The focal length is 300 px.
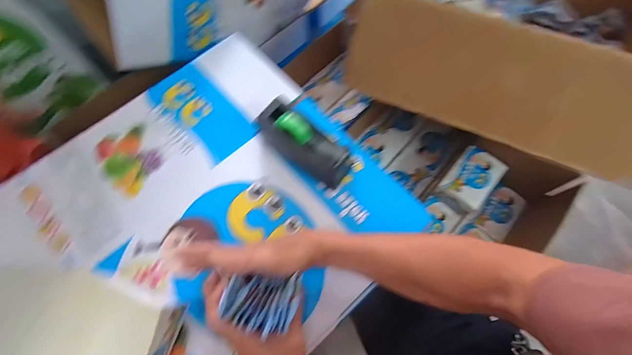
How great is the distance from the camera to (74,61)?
728 millimetres

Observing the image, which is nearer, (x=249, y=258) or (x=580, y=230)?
(x=249, y=258)

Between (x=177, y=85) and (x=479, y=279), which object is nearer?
(x=479, y=279)

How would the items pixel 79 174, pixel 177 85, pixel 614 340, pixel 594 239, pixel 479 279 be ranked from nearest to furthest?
1. pixel 614 340
2. pixel 479 279
3. pixel 79 174
4. pixel 177 85
5. pixel 594 239

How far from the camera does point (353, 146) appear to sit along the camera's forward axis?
49.4 cm

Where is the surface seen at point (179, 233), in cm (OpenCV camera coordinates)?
(-20.6, 8.4, 44.6)

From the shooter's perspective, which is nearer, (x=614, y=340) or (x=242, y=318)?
(x=614, y=340)

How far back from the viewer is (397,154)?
29.49 inches

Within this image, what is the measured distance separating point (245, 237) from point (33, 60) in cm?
71.3

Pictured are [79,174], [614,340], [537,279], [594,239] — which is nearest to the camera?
[614,340]

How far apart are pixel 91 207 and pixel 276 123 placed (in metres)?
0.320

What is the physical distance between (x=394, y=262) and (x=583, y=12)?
767 mm

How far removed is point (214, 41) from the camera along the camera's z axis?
2.186 feet

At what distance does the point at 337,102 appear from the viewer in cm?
84.3

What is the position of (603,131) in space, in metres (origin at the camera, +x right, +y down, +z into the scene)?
(0.478, -0.077, 0.493)

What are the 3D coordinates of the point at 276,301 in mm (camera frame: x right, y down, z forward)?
(-43, 134, 323)

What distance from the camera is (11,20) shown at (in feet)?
2.013

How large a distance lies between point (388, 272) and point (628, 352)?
19.1 centimetres

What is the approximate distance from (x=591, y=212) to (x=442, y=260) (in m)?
1.115

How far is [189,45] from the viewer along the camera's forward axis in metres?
0.631

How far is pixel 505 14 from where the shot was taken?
0.691 m

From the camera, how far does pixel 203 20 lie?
0.620m

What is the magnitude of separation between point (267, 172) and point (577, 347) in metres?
0.399
